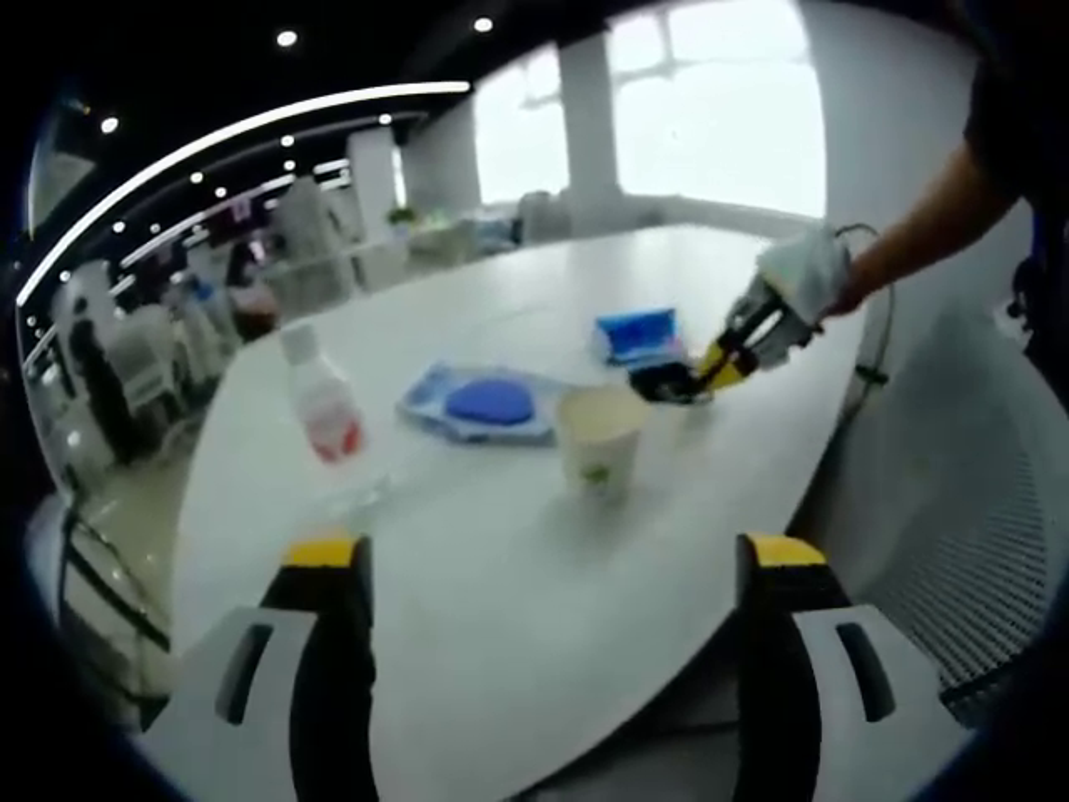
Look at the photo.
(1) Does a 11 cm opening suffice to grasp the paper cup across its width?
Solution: yes
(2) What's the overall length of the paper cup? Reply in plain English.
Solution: My estimate is 8.9 cm.
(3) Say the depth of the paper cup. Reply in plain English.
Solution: The depth is 27.1 cm.
